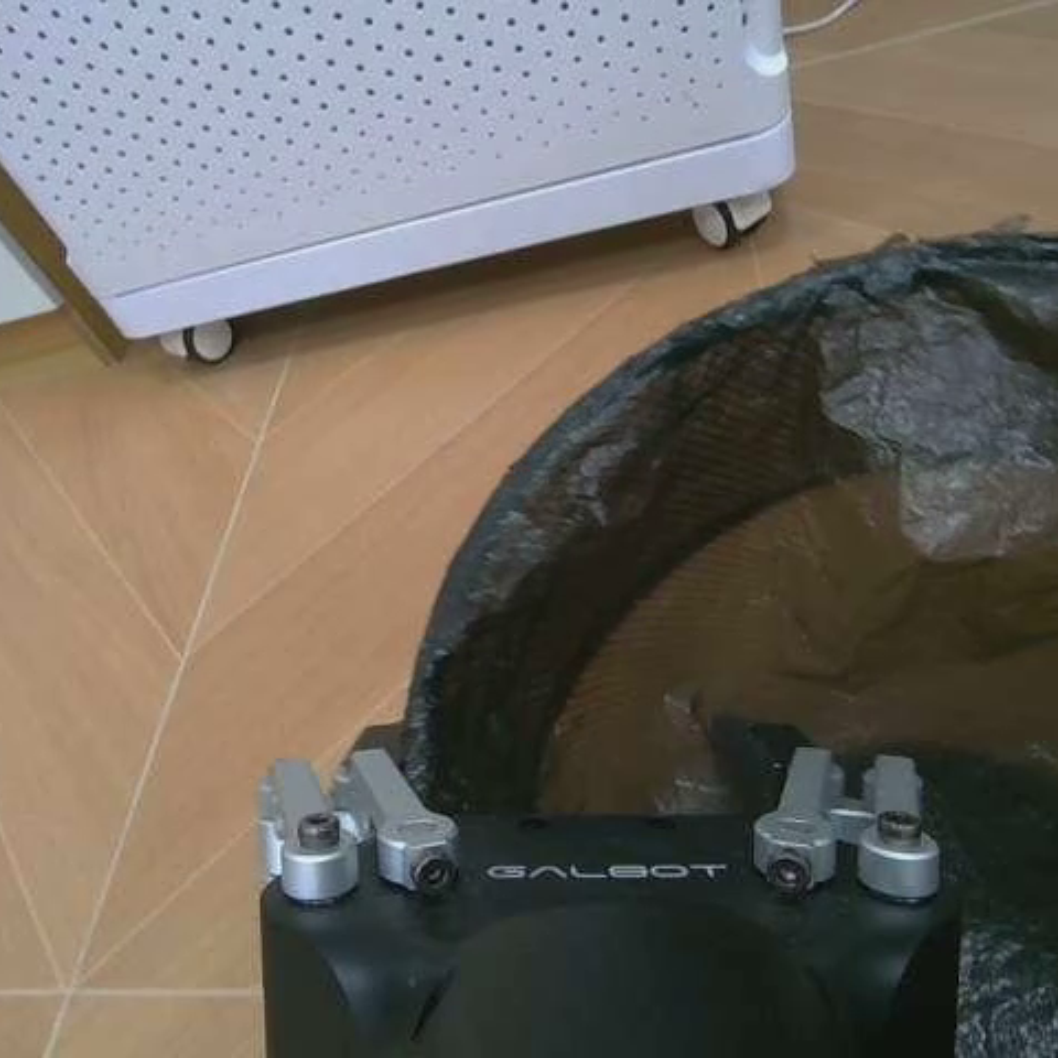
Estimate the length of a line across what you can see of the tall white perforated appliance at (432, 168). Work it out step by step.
Actual size ≈ 55.6 cm
Edge pixels: (7, 168), (790, 168)
Size in the image = 790 - 7 = 783 px
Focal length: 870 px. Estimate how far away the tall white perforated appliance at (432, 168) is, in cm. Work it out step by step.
Distance = focal length × actual size / size in the image = 870 × 55.6 / 783 = 61.8 cm
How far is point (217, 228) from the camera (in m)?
0.647
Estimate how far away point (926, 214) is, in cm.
62.6
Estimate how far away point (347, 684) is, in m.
0.516
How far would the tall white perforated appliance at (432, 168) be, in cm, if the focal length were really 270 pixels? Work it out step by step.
Distance = focal length × actual size / size in the image = 270 × 55.6 / 783 = 19.2 cm
